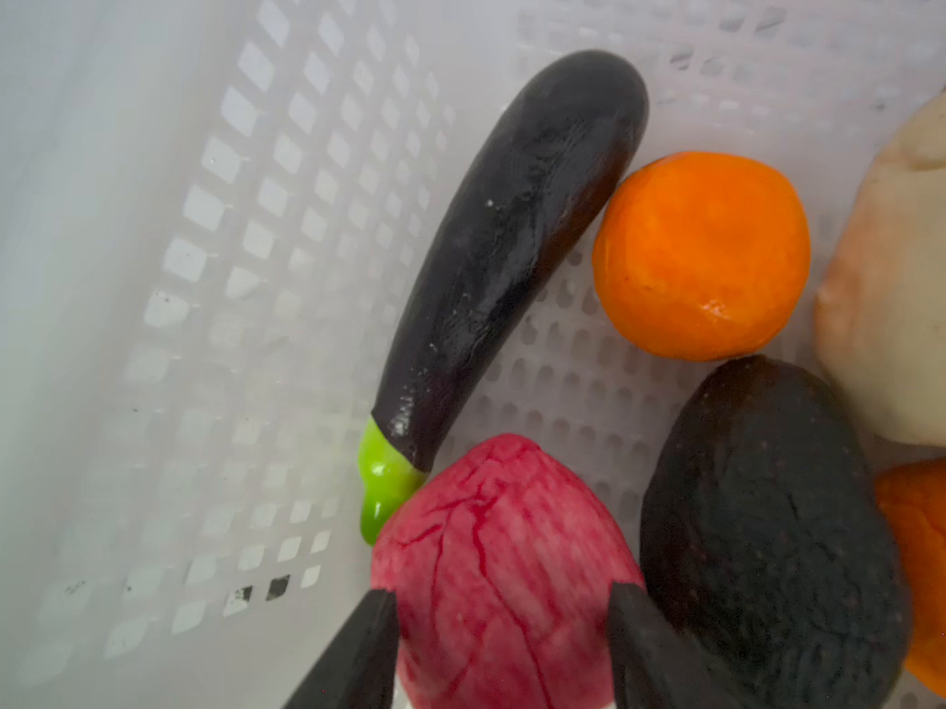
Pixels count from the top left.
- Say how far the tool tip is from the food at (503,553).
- about 1.2 cm
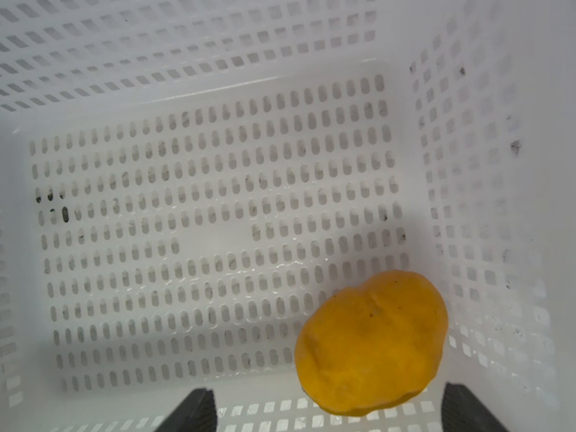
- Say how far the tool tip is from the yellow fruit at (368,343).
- about 6.8 cm
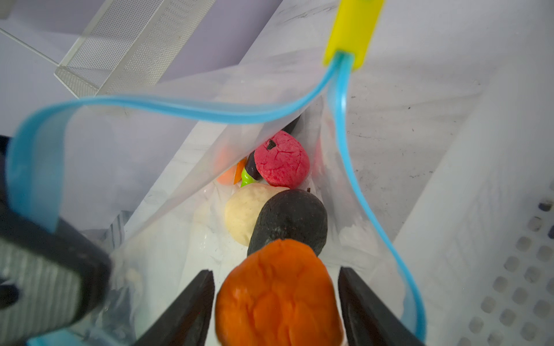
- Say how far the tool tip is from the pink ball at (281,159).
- about 14.9 cm
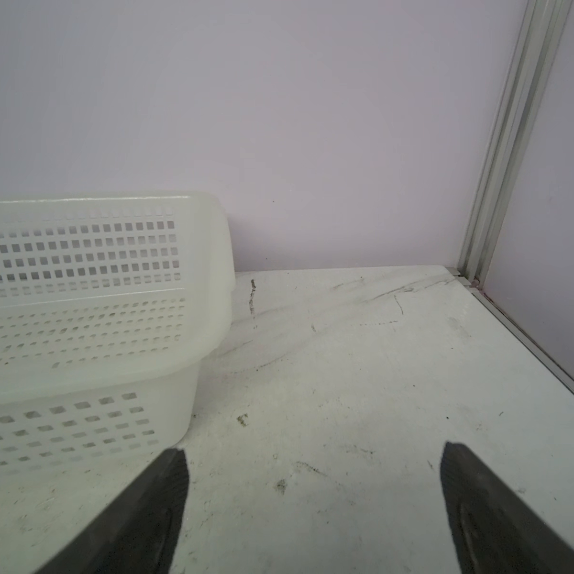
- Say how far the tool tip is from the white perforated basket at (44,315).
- about 35.6 cm
